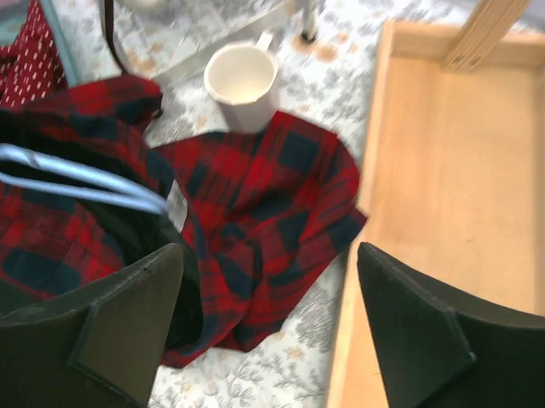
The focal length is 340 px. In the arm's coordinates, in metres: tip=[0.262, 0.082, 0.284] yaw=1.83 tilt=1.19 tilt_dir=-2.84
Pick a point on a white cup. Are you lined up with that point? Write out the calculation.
White cup: pixel (241, 72)
Where the gripper would land if it went straight down: (290, 286)
Error right in the image ≈ -0.052 m
Error up in the image ≈ 0.238 m
Image right, in the arm's axes = (cos(yaw), sin(yaw)) = (cos(1.83), sin(1.83)) = (-0.256, 0.967)
Image up, in the arm's axes = (-sin(yaw), cos(yaw)) = (-0.967, -0.256)
Move = error right × image right + error up × image up = -0.052 × (-0.256, 0.967) + 0.238 × (-0.967, -0.256) = (-0.217, -0.111) m
Target = tip + move = (0.262, 0.082) + (-0.217, -0.111) = (0.045, -0.029) m
Distance to move = √((-0.217)² + (-0.111)²) = 0.244 m
Lined up (within 0.02 m)? 0.244 ≥ 0.02, so no
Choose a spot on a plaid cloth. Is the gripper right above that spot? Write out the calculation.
Plaid cloth: pixel (273, 214)
Where the gripper would land if it went straight down: (290, 286)
Error right in the image ≈ -0.022 m
Error up in the image ≈ 0.091 m
Image right, in the arm's axes = (cos(yaw), sin(yaw)) = (cos(1.83), sin(1.83)) = (-0.256, 0.967)
Image up, in the arm's axes = (-sin(yaw), cos(yaw)) = (-0.967, -0.256)
Move = error right × image right + error up × image up = -0.022 × (-0.256, 0.967) + 0.091 × (-0.967, -0.256) = (-0.082, -0.045) m
Target = tip + move = (0.262, 0.082) + (-0.082, -0.045) = (0.180, 0.037) m
Distance to move = √((-0.082)² + (-0.045)²) = 0.094 m
Lined up (within 0.02 m)? 0.094 ≥ 0.02, so no
